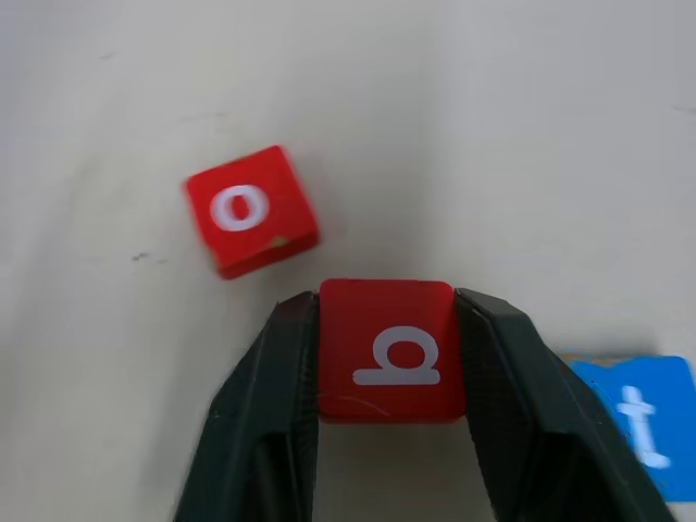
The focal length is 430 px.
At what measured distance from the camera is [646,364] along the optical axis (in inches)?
3.80

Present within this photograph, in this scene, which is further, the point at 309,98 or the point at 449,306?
the point at 309,98

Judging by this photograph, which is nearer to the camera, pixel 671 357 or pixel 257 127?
pixel 671 357

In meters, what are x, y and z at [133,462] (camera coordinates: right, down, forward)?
(-0.048, 0.047, 0.098)

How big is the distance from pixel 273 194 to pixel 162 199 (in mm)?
36

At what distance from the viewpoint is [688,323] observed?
109mm

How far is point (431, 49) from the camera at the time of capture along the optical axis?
14.8 centimetres

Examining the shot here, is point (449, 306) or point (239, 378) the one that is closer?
point (239, 378)

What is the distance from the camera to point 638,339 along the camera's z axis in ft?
0.354

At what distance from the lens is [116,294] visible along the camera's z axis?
4.52 inches

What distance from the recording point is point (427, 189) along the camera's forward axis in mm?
126

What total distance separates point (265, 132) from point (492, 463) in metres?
0.109

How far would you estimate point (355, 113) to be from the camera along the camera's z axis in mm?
137

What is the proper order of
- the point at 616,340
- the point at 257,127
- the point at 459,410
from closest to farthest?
the point at 459,410 < the point at 616,340 < the point at 257,127

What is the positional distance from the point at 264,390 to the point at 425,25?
143mm

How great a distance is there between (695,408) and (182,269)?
0.127 metres

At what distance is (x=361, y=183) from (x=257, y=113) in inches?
1.67

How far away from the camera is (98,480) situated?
97mm

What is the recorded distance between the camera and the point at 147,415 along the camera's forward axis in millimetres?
102

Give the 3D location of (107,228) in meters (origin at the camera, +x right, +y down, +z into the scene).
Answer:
(-0.068, -0.009, 0.123)

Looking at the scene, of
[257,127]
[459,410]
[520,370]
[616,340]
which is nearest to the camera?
[520,370]

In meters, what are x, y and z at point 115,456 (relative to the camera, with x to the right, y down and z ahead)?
(-0.052, 0.045, 0.099)

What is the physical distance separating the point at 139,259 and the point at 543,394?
10.5 centimetres
